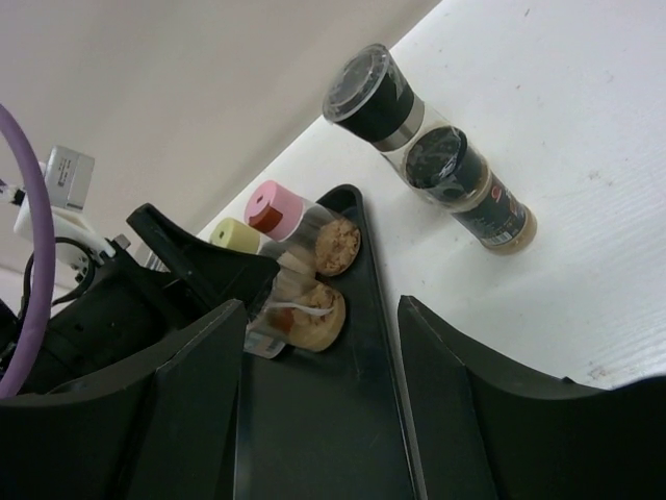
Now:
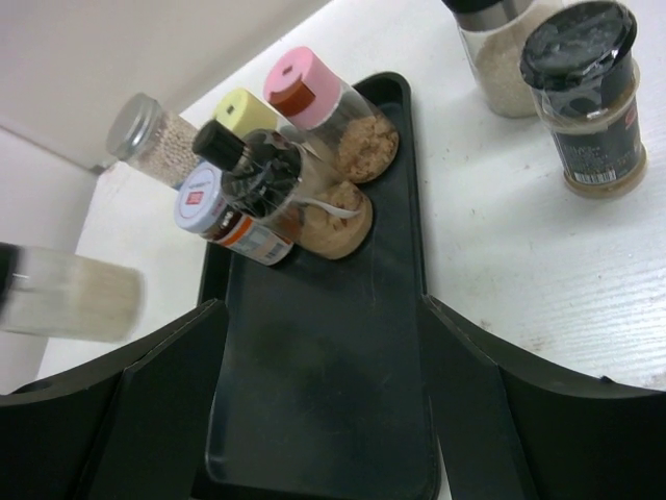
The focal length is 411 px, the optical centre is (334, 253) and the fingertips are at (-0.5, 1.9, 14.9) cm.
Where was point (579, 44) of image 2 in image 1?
[435, 155]
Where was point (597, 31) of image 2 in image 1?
[444, 146]
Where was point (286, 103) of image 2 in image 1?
[261, 224]
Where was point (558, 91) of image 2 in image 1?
[430, 187]
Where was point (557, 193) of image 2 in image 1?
[480, 255]
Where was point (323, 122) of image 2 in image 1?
[292, 234]
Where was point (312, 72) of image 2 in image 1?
[278, 197]
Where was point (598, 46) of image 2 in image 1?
[445, 155]
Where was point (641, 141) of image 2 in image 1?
[524, 206]
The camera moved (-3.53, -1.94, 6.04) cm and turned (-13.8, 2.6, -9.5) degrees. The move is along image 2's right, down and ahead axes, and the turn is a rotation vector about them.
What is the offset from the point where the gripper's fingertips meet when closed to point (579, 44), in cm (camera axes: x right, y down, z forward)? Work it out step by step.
Match in image 1: (435, 155)
Lens distortion: small
Without the rotation = (435, 155) rotated by (13.8, -2.6, 9.5) degrees = (448, 63)
Disparity in x = 448 - 579 = -131 px
Pixels from centre = 448 - 334 = 114 px
Depth = (focal length * move right - pixels from centre * move ahead) / disparity = (411 * (-3.53) - 114 * 6.04) / (-131) = (-1450.83 - 688.56) / (-131) = -2139.39 / (-131) = 16.3 cm
Right of the camera = (x - centre x) * depth / focal length = (579 - 334) * 16.3 / 411 = 9.7 cm
Down from the camera = (y - centre y) * depth / focal length = (44 - 253) * 16.3 / 411 = -8.3 cm
From the fingertips = (right, down, depth) - fingertips = (9.7, -8.3, 16.3) - (-0.5, 1.9, 14.9) = (10.2, -10.2, 1.4) cm
If I closed now, would that point be between the fingertips? no
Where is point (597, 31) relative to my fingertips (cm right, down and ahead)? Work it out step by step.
Match in image 1: (444, 146)
Lens distortion: small
Without the rotation = (444, 146) rotated by (13.8, -2.6, 9.5) degrees = (459, 54)
Disparity in x = 459 - 597 = -138 px
Pixels from centre = 459 - 334 = 125 px
Depth = (focal length * move right - pixels from centre * move ahead) / disparity = (411 * (-3.53) - 125 * 6.04) / (-138) = (-1450.83 - 755) / (-138) = -2205.83 / (-138) = 16.0 cm
Right of the camera: about 10.4 cm
Down from the camera: about -8.8 cm
From the fingertips = (right, down, depth) - fingertips = (10.4, -8.8, 16.0) - (-0.5, 1.9, 14.9) = (10.9, -10.7, 1.1) cm
If I closed now, would that point be between the fingertips? no
